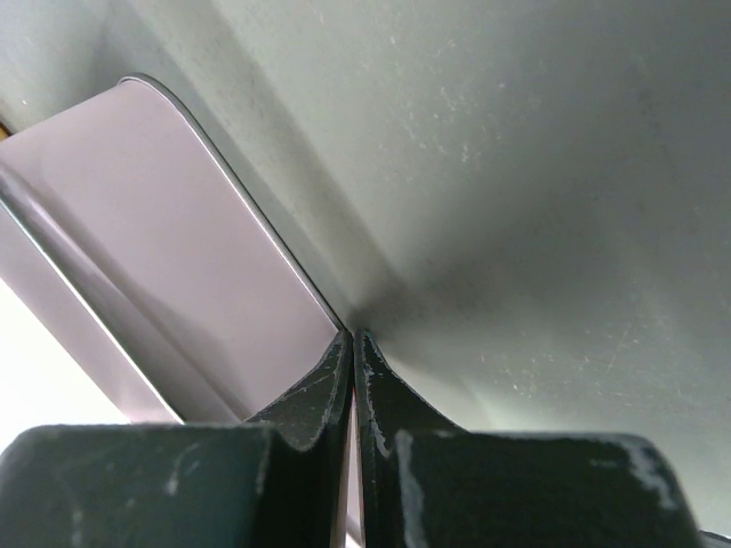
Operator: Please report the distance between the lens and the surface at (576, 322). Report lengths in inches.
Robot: About 3.4in.
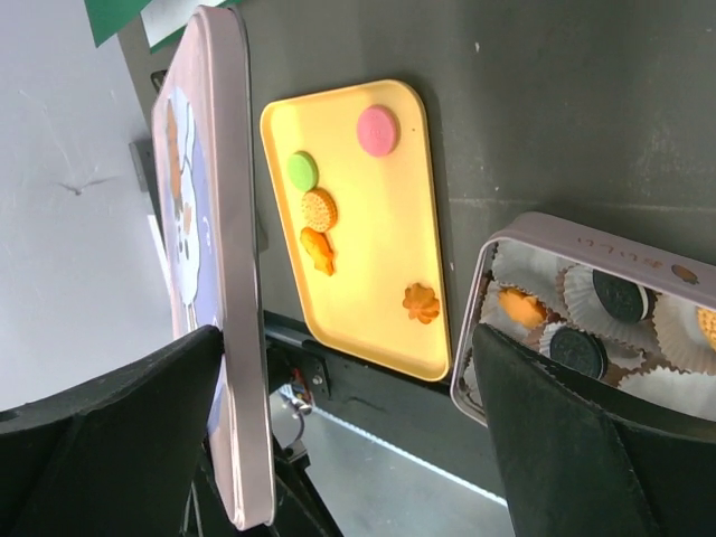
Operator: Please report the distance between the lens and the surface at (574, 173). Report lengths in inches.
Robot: About 12.2in.
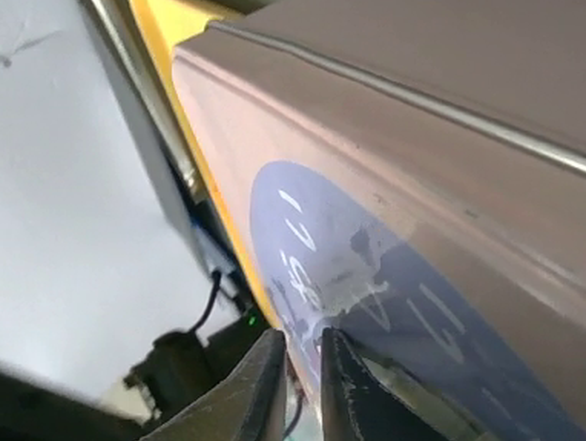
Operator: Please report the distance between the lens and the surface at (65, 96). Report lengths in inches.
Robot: About 30.2in.
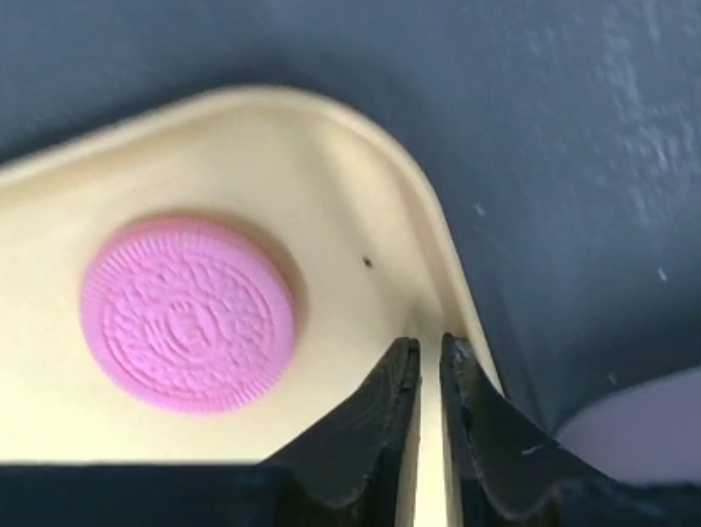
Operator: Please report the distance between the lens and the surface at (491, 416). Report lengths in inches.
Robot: About 3.8in.
